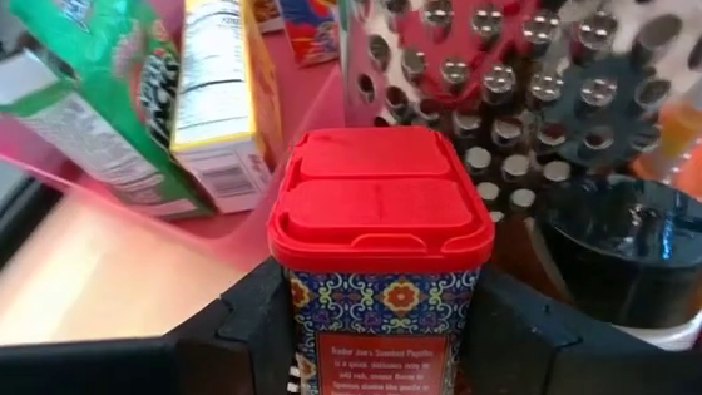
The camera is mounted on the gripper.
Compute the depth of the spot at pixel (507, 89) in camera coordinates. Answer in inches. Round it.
5 inches
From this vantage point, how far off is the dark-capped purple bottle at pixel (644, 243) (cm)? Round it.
10 centimeters
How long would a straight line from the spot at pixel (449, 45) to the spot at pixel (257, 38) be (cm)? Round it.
17 centimeters
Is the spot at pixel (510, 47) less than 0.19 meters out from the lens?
Yes
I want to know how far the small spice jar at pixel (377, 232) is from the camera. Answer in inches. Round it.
3 inches
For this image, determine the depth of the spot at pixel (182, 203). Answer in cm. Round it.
23 centimeters
